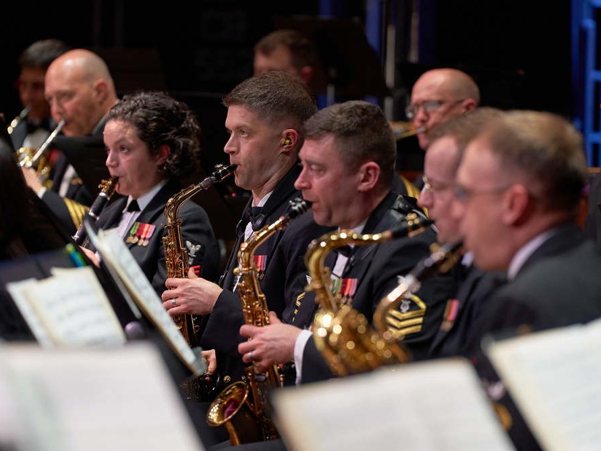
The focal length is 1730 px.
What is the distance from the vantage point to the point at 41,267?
408cm

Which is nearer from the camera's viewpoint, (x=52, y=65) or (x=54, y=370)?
(x=54, y=370)

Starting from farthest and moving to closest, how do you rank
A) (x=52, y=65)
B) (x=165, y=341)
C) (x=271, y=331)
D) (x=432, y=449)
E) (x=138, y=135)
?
(x=52, y=65), (x=138, y=135), (x=271, y=331), (x=165, y=341), (x=432, y=449)

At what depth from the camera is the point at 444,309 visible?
16.6ft

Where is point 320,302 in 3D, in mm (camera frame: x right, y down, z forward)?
(62, 235, 5312)

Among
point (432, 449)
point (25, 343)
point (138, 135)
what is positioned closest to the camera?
point (432, 449)

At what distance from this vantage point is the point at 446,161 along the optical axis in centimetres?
489

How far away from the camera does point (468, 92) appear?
34.5ft

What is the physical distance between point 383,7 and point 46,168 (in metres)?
4.41

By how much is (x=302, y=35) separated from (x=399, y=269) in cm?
718

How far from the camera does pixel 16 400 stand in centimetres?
294

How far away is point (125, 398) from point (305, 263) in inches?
114

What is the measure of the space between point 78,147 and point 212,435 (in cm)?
278

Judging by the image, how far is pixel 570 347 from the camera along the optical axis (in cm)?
328

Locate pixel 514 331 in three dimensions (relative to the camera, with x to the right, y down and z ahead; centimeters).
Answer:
(41, 20, 328)

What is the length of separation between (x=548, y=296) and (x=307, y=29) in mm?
8727

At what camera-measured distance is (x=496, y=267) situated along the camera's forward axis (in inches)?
163

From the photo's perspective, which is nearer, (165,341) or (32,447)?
(32,447)

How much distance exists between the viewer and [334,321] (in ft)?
15.1

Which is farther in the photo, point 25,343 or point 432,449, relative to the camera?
point 25,343

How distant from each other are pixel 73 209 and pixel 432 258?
4.67 metres

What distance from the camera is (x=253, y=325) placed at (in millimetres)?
5930

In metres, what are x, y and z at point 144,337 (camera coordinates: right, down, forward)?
(-0.39, 0.28, 4.29)
